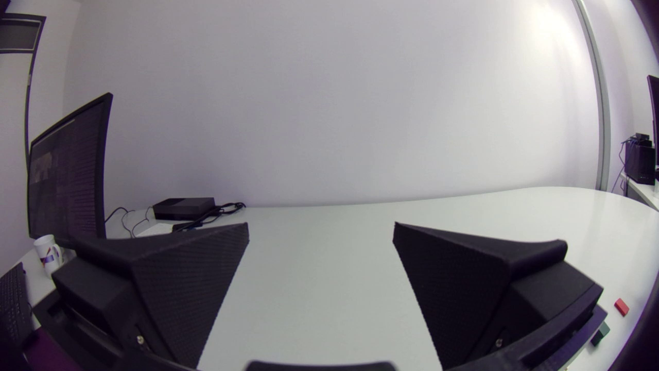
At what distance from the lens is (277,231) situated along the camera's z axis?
2.010ft

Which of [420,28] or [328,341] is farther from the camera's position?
[420,28]

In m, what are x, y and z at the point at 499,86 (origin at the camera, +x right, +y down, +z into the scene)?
(0.670, -0.307, 0.641)

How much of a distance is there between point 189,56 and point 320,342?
99.8 centimetres

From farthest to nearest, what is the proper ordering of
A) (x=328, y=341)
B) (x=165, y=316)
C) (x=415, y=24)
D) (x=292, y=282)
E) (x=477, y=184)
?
(x=477, y=184)
(x=415, y=24)
(x=292, y=282)
(x=328, y=341)
(x=165, y=316)

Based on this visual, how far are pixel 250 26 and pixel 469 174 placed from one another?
96.1 cm

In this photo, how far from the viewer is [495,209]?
0.554m

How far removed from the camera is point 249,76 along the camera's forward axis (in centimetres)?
75.7

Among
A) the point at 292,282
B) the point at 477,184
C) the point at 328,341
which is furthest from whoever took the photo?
the point at 477,184

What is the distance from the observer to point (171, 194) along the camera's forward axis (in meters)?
0.881

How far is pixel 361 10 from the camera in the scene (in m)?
0.660

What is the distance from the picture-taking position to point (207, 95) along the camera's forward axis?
0.785m

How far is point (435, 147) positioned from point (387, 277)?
0.530 m

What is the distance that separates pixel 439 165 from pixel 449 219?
0.803 feet

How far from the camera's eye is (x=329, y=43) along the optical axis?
0.704m

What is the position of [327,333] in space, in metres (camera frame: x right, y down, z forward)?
(0.011, 0.216, 0.253)

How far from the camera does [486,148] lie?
27.51 inches

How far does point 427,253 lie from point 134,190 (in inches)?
50.74

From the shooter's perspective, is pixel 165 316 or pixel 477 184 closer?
pixel 165 316

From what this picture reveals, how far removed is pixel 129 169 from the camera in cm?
89.8

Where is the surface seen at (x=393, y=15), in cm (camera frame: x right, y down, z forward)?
(25.3, -52.6, 64.9)

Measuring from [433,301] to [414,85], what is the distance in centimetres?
76.0

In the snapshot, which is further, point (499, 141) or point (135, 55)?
point (135, 55)
